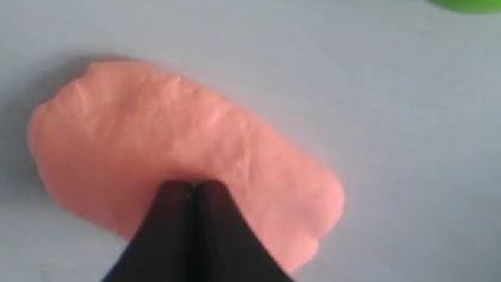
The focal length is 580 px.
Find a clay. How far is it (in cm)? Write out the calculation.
Pixel: (132, 127)
Endpoints: (42, 104), (320, 236)
Span in the image = √((320 − 42)² + (236 − 104)²) = 308 px
Real span ≈ 6.5 cm
Distance = focal length × real span ÷ span in the image = 580 × 6.5 ÷ 308 = 12.2 cm
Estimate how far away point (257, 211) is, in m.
0.121
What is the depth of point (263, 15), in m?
0.121
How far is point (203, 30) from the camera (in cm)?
12.2
